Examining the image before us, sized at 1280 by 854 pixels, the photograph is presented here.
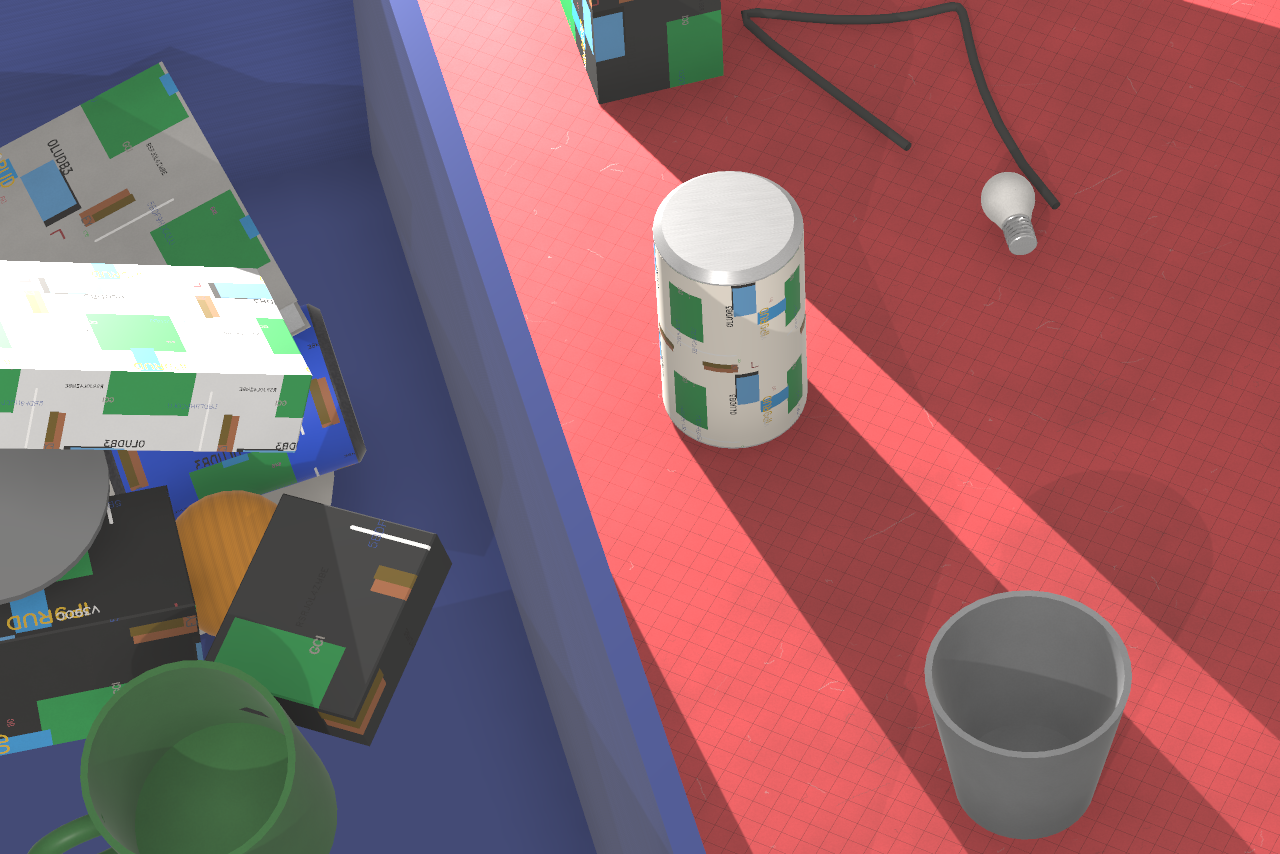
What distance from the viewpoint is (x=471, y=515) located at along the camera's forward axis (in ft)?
7.21

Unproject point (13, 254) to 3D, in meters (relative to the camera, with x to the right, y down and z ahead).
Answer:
(-0.279, -0.077, 2.182)

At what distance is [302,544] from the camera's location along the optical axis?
199.8 cm

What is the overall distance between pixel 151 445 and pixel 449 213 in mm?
164

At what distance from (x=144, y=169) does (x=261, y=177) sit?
145mm

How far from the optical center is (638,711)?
1.86 metres

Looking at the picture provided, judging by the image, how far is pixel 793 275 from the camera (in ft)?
7.04

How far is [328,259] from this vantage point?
2.30 meters

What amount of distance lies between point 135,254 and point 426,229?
5.07 inches

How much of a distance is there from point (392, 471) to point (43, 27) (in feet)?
0.84

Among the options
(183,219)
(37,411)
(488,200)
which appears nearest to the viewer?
(37,411)

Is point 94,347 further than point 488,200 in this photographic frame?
No

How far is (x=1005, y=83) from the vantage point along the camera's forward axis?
235.3 cm

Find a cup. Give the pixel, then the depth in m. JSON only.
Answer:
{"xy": [1027, 708], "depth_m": 2.107}

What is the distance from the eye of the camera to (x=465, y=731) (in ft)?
6.97

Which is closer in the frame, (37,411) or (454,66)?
(37,411)

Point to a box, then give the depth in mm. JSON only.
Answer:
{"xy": [332, 614], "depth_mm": 1979}

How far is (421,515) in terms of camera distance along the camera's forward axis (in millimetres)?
2199

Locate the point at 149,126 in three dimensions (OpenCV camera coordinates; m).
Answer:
(-0.221, -0.135, 2.206)
